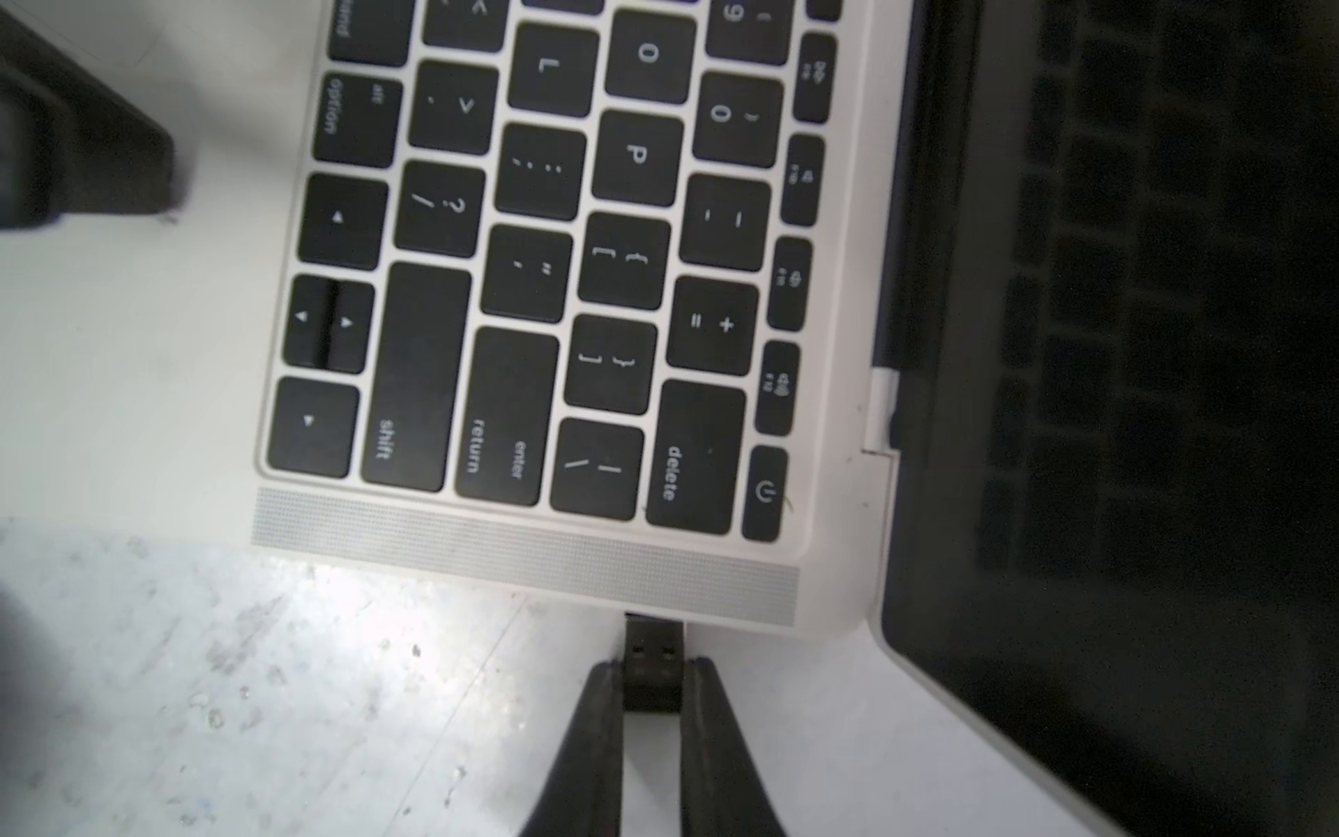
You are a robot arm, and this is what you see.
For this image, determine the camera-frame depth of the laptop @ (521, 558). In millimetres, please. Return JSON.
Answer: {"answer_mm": 90}
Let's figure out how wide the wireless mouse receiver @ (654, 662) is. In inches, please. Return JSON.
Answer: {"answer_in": 0.5}
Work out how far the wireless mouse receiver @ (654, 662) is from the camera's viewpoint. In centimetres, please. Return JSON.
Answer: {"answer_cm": 9.1}
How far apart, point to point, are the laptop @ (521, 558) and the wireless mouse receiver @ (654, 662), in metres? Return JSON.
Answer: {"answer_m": 0.032}
